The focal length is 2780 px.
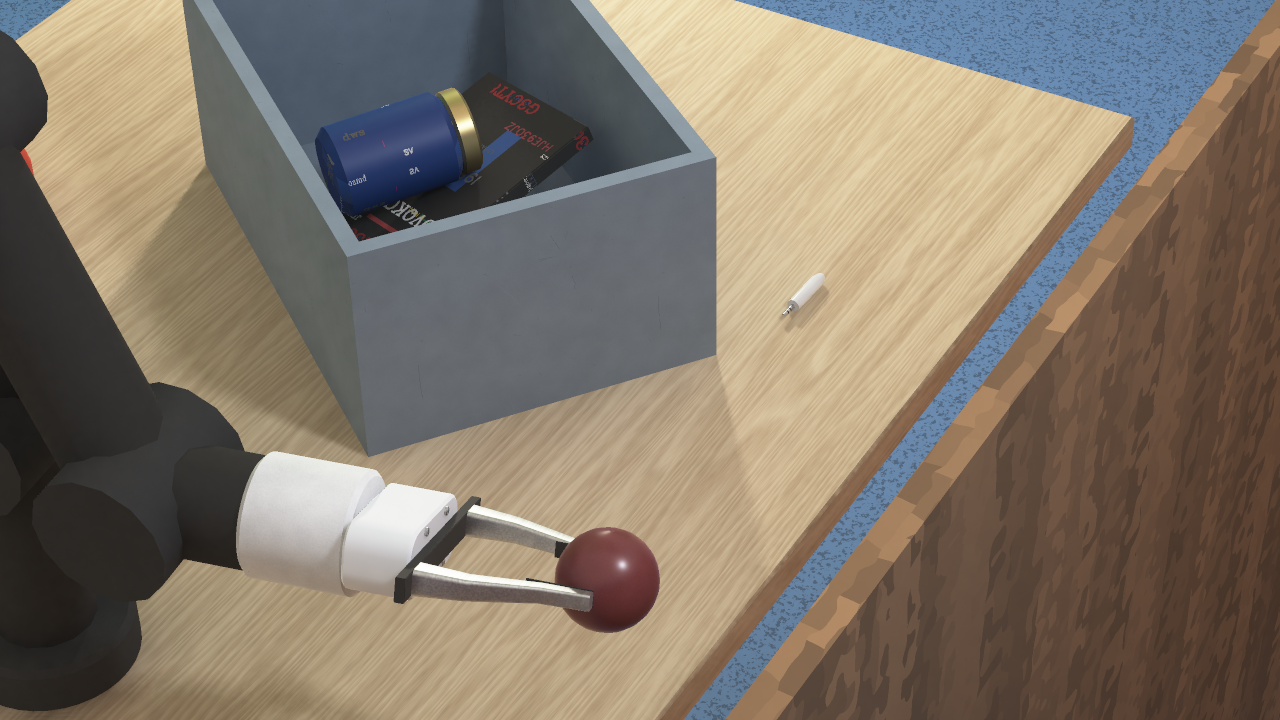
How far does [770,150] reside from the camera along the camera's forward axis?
215.2 centimetres

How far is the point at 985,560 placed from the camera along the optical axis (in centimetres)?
144.7

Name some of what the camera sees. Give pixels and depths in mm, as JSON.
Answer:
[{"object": "jar", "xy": [398, 151], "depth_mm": 1925}]

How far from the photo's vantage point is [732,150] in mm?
2153

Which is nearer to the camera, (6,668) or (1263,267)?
(6,668)

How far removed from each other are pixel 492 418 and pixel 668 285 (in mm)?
151

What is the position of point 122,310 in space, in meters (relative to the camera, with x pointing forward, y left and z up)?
(2.011, 0.375, 0.036)

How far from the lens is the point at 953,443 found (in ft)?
4.52

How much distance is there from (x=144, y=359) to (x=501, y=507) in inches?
12.01

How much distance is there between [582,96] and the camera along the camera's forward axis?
204.2 centimetres

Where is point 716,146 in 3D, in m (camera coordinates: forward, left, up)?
(2.157, -0.059, 0.166)

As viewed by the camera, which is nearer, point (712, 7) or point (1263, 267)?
point (1263, 267)

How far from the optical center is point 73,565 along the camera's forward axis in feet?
5.05

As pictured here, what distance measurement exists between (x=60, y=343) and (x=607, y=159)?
62.1 cm

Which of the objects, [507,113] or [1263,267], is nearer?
[1263,267]

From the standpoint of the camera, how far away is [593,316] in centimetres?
188.9

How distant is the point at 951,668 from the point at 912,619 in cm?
9.9

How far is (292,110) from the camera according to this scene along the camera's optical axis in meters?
2.14
